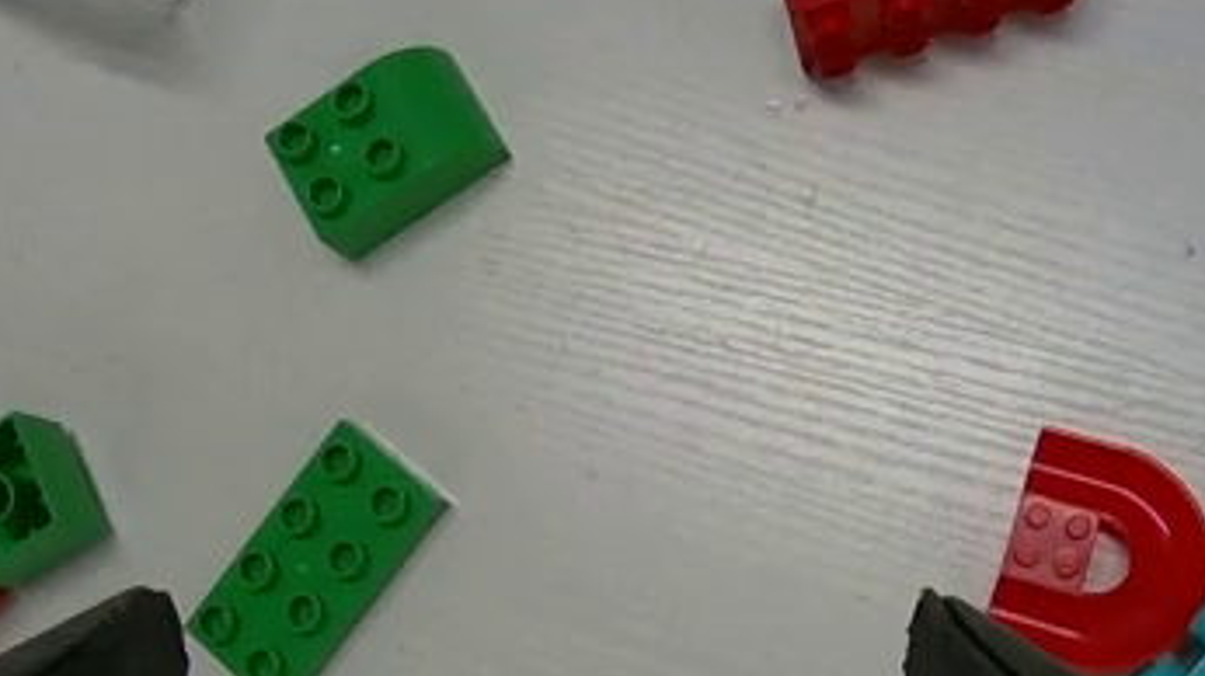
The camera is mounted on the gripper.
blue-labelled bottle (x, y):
can't see any blue-labelled bottle
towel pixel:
towel not visible
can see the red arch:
yes
